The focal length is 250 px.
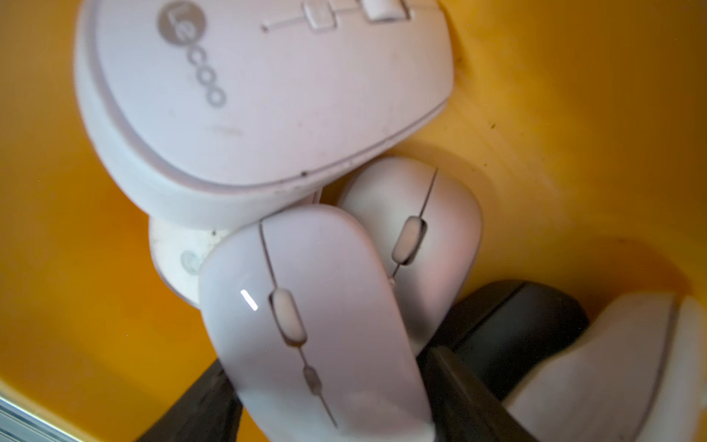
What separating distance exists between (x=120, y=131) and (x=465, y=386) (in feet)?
0.31

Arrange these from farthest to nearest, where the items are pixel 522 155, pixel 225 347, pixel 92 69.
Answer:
pixel 522 155, pixel 225 347, pixel 92 69

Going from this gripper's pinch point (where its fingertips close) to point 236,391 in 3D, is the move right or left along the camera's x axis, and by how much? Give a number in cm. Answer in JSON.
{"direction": "left", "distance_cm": 3.2}

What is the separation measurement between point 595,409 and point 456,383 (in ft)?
0.19

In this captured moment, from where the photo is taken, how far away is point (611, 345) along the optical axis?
0.09m

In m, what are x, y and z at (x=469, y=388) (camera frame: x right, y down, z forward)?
(0.031, 0.040, 0.063)

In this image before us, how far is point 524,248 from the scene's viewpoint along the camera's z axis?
10.8 centimetres

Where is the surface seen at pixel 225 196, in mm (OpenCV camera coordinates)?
(-26, -5, 53)

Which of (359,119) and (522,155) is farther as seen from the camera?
(522,155)

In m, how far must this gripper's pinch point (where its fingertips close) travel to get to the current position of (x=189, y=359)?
0.06

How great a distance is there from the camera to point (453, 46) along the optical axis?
0.08 m

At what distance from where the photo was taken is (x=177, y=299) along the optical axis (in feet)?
0.34

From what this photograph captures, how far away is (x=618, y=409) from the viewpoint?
0.255 feet

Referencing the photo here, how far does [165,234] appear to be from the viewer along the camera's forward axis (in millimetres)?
86

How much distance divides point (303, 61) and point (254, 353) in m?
0.07

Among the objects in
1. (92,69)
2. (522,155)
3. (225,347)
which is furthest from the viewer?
(522,155)

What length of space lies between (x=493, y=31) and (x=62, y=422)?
0.524ft

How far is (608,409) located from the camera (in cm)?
7.9

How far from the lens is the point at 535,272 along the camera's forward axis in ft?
0.36

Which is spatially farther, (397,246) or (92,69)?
(397,246)

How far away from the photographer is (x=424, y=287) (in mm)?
90

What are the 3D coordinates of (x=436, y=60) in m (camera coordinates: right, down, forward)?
(0.026, -0.043, 0.071)

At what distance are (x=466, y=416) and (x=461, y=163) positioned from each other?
0.252 ft

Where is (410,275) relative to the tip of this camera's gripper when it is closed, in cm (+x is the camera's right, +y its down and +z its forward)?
(2.2, -3.2, -0.6)

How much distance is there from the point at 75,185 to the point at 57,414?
62mm

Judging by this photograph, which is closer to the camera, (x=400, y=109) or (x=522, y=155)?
(x=400, y=109)
